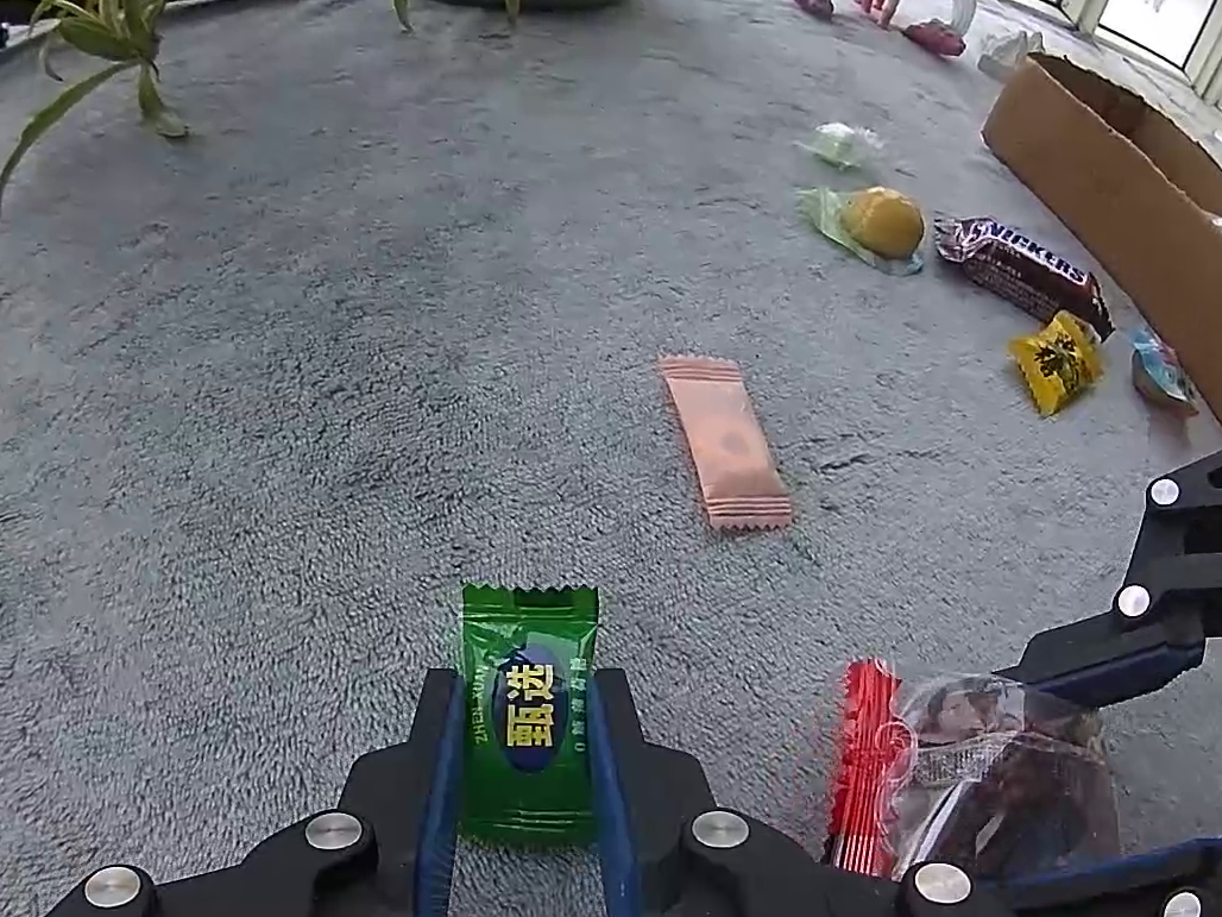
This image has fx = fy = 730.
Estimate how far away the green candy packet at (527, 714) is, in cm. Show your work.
Real span ≈ 4.5 cm
Edges: (525, 845), (529, 590)
Apparent span = √((529 − 525)² + (845 − 590)²) = 255 px
Distance from the camera = focal length × real span / apparent span = 730 × 4.5 / 255 = 12.9 cm
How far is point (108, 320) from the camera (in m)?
0.176
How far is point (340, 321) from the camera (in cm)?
18.1
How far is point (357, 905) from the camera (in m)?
0.071
